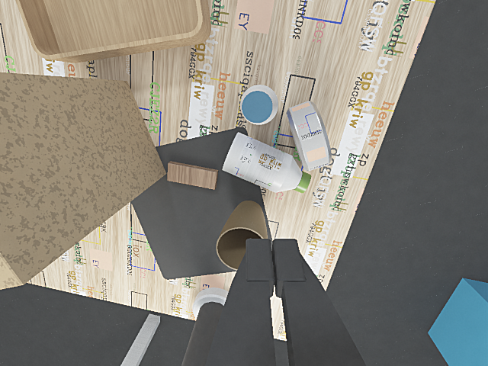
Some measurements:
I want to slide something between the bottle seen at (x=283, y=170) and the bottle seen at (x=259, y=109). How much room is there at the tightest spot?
around 26 mm

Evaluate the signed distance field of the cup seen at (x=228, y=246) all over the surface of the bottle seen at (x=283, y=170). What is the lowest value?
around 36 mm

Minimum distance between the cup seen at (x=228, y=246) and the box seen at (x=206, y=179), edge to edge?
around 44 mm

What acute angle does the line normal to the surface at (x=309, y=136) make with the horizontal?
around 78 degrees

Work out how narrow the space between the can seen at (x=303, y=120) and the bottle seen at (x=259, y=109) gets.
around 13 mm

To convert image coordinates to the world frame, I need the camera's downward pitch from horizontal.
around 68 degrees

